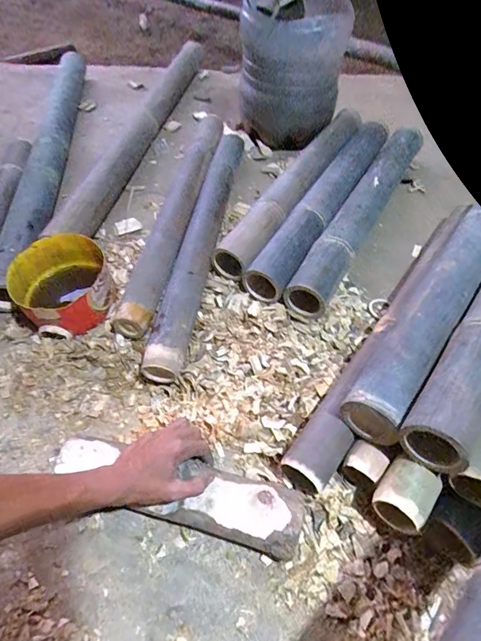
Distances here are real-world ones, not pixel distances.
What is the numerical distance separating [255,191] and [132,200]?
0.254 metres

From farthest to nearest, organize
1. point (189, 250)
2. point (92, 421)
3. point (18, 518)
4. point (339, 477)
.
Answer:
point (189, 250)
point (92, 421)
point (339, 477)
point (18, 518)

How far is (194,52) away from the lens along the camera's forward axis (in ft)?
3.142

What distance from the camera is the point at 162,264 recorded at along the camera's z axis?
2.131 feet

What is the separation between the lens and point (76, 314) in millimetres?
600

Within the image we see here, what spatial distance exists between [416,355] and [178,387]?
1.094 ft

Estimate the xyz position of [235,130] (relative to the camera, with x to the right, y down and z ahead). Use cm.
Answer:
(-1.0, -42.8, 86.8)

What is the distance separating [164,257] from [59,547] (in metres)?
0.436

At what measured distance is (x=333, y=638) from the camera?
0.423m

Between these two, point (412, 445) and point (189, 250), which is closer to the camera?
point (412, 445)

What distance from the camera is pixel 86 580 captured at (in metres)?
0.459

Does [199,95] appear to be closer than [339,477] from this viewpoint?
No

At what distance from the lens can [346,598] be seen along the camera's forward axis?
43.9cm

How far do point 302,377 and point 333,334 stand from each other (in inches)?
4.05

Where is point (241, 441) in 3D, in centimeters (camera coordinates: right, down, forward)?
(0.1, 16.8, 53.9)

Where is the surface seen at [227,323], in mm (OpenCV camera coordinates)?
(-22, 5, 645)

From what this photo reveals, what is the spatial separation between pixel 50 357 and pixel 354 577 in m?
0.524

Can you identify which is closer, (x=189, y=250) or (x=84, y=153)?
(x=189, y=250)

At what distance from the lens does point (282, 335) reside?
2.029 ft

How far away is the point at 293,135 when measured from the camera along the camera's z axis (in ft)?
2.888

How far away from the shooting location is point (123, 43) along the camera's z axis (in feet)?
4.081

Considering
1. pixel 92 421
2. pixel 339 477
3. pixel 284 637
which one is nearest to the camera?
pixel 284 637

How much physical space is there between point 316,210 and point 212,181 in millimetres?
215
